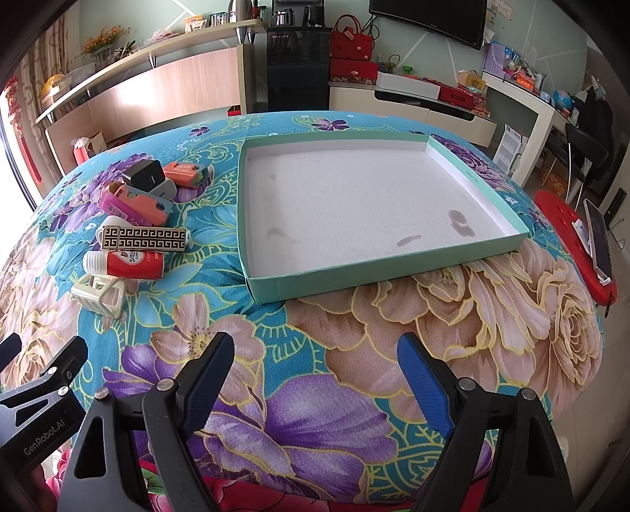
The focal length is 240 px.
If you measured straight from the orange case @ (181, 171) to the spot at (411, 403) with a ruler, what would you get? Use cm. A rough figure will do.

about 34 cm

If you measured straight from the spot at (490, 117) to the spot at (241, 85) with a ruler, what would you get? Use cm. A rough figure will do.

about 176 cm

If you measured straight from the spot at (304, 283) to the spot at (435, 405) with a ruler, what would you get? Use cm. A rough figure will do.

about 11 cm

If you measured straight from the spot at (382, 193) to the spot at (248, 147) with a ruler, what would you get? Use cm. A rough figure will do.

about 18 cm

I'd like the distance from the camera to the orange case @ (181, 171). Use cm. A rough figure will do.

about 26 cm

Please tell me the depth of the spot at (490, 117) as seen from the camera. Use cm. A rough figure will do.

about 120 cm

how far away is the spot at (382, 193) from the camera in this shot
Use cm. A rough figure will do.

about 25 cm

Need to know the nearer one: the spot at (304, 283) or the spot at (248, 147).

the spot at (304, 283)

